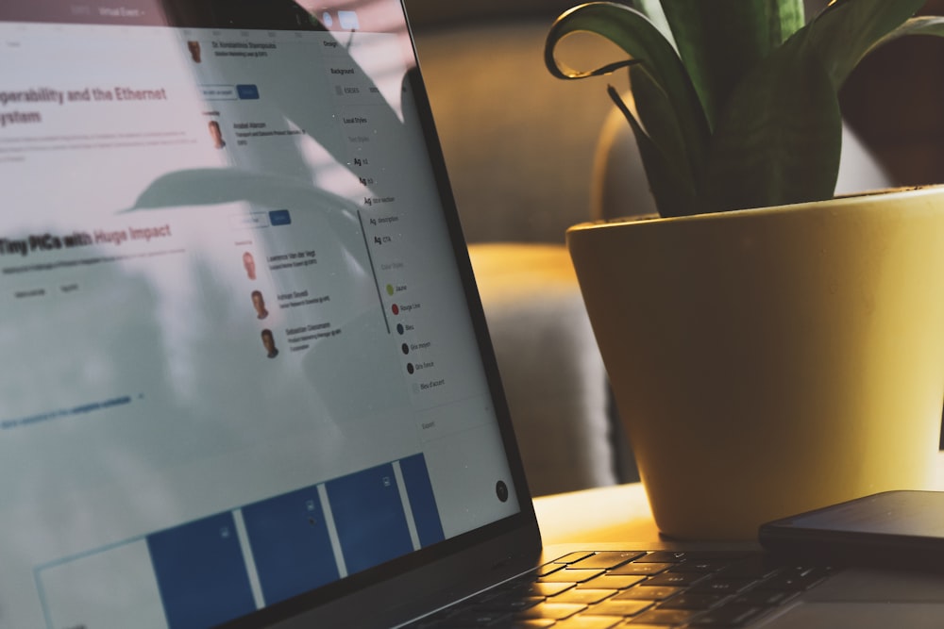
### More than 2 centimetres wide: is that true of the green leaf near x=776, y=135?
yes

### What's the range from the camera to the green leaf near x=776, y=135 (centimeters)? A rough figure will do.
65 centimetres

